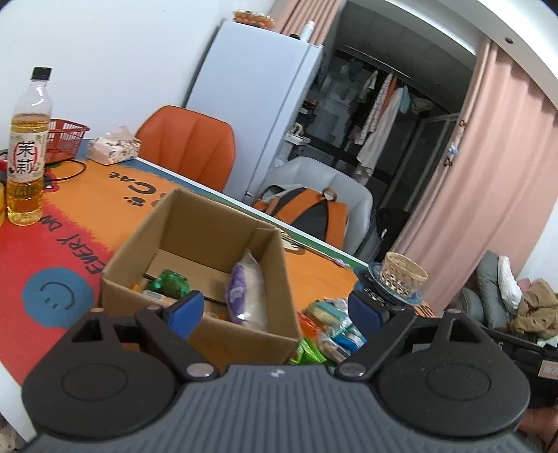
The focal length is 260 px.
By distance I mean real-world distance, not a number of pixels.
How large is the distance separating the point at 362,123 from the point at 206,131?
1.878m

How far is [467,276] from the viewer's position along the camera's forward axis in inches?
66.82

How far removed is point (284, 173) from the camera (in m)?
1.071

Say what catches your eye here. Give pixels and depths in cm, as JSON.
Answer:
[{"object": "purple packet", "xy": [243, 296], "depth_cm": 27.5}]

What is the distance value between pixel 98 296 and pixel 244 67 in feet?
3.975

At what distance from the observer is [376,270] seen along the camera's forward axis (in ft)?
1.943

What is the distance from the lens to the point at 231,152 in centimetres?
112.7

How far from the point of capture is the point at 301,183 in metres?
1.064

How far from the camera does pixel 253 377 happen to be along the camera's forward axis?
5.7 cm

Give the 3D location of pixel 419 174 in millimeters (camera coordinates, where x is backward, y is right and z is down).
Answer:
(-2529, 1584, -646)

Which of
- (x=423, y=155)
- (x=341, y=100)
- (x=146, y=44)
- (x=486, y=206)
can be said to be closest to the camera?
(x=146, y=44)

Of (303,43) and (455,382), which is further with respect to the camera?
(303,43)

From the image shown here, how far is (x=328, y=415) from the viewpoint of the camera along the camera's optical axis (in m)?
0.044

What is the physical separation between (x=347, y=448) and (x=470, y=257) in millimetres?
2218

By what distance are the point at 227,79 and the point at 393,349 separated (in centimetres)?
133.0

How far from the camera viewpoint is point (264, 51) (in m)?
1.035

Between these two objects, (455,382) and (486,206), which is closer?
(455,382)

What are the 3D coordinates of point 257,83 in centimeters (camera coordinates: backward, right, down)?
(-110.2, -8.9, -71.7)
